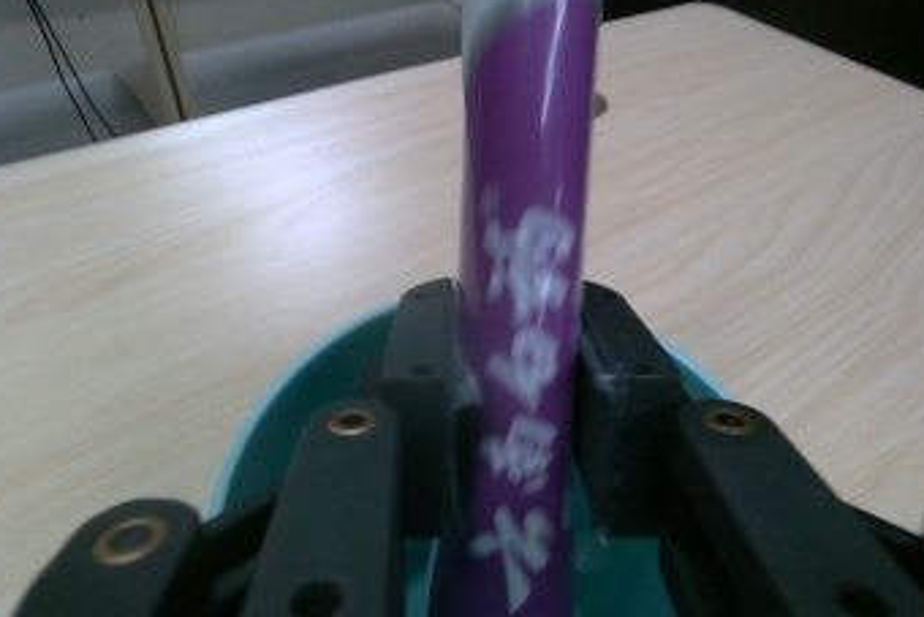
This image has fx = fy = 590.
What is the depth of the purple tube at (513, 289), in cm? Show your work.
True span ≈ 1.7 cm
Opposite edges: (461, 287), (580, 293)
Apparent span = √((580 - 461)² + (293 - 287)²) = 119 px
Depth = focal length · true span / apparent span = 590 · 1.7 / 119 = 8.4 cm
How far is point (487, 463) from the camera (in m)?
0.083
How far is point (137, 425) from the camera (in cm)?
20.0
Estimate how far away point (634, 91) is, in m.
0.399
